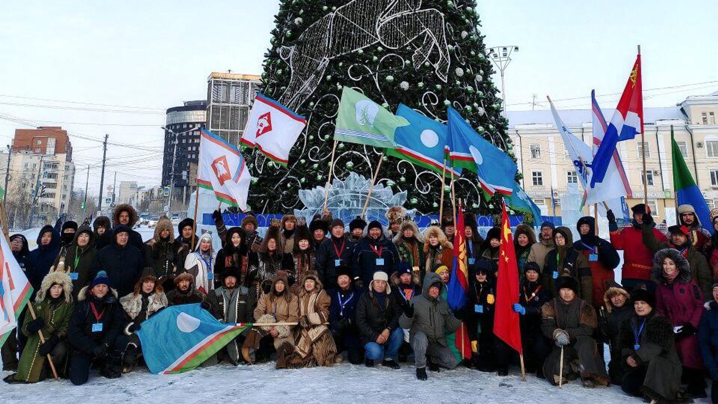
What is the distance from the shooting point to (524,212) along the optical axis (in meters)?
10.3

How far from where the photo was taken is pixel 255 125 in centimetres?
774

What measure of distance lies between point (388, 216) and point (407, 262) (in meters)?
1.33

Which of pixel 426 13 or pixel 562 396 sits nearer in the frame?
pixel 562 396

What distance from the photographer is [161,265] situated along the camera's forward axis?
19.1ft

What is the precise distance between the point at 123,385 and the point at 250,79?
142 ft

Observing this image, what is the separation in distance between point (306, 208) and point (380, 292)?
4.57 metres

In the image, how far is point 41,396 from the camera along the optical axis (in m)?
4.09

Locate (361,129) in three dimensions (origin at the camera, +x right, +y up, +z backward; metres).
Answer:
(0.04, 1.14, -7.31)

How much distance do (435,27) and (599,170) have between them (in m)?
6.15

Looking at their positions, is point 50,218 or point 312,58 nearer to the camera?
point 312,58

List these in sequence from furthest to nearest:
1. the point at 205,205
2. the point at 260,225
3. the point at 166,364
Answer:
the point at 205,205 > the point at 260,225 > the point at 166,364

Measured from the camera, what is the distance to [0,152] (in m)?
60.4

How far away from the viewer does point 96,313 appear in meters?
4.72

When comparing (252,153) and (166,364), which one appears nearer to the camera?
(166,364)

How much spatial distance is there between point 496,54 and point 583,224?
27571 millimetres

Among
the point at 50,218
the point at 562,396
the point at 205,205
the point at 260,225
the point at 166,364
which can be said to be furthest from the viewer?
the point at 50,218

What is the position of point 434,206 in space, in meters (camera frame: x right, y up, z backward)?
(1.58, -0.10, -9.71)

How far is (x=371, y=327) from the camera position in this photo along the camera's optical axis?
5234 millimetres

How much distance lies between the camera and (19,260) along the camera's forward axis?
5484mm

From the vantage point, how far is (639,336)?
4.33 m

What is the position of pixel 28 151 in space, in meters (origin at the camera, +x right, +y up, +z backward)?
(-49.10, 7.48, -68.81)

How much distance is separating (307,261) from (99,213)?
34.1m
